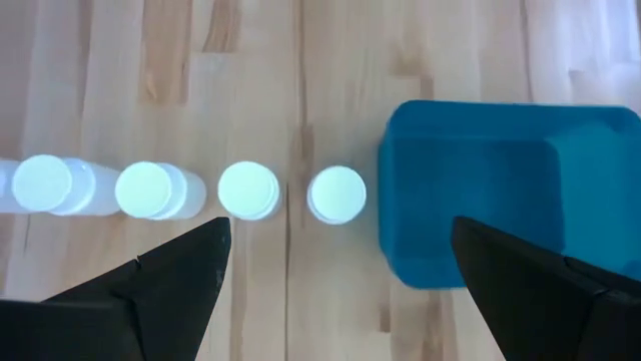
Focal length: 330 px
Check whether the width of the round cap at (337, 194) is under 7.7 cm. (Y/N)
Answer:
Y.
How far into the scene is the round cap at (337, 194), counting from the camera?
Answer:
That's 21.4 cm.
